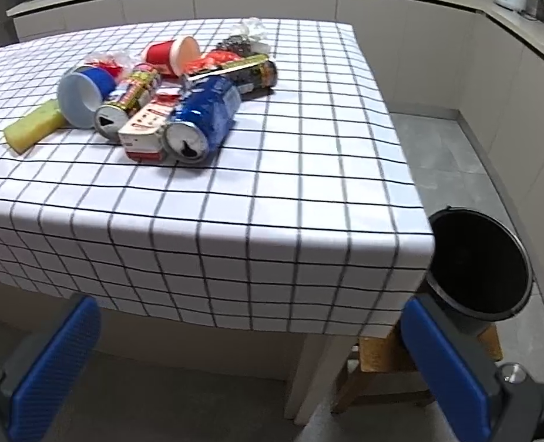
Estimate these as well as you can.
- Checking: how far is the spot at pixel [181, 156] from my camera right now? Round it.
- 34 centimetres
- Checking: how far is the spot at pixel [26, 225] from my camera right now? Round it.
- 29 centimetres
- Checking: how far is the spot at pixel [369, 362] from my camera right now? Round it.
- 64 centimetres
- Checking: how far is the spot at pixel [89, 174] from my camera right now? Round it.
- 33 centimetres
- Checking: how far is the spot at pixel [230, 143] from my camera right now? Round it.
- 37 centimetres
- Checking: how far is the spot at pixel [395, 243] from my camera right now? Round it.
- 28 centimetres
